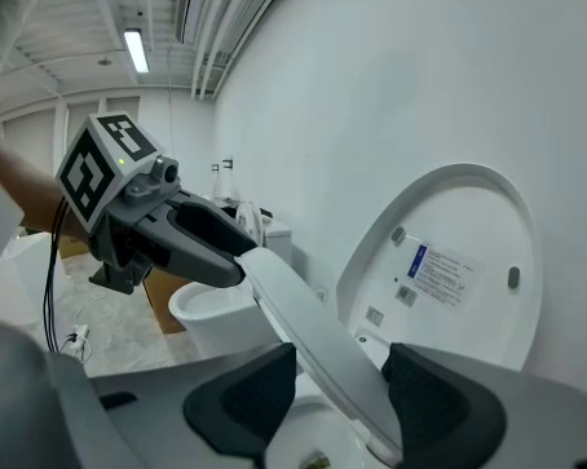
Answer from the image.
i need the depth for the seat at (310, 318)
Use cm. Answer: 9.6 cm.
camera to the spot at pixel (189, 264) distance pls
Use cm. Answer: 15.3 cm.
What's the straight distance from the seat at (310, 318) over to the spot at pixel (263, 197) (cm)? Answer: 133.8 cm.
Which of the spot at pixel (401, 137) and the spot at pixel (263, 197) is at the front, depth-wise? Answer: The spot at pixel (401, 137).
